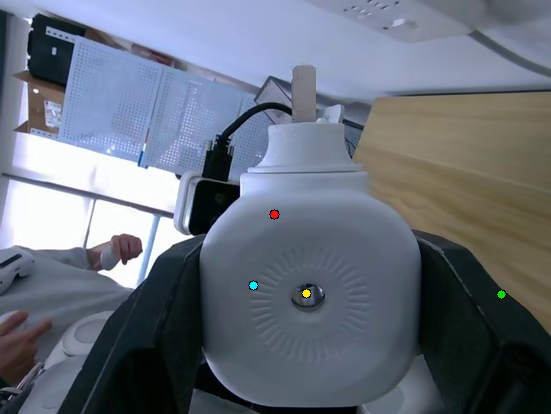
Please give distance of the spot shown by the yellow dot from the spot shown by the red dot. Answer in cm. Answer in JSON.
{"value_cm": 2.2}
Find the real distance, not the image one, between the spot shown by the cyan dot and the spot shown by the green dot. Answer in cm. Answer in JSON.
{"value_cm": 5.2}
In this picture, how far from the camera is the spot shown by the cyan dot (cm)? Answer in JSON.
{"value_cm": 8.1}
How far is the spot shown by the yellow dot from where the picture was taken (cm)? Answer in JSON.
{"value_cm": 8.5}
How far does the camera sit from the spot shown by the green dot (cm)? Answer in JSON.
{"value_cm": 6.3}
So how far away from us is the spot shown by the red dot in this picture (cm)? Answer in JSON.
{"value_cm": 8.0}
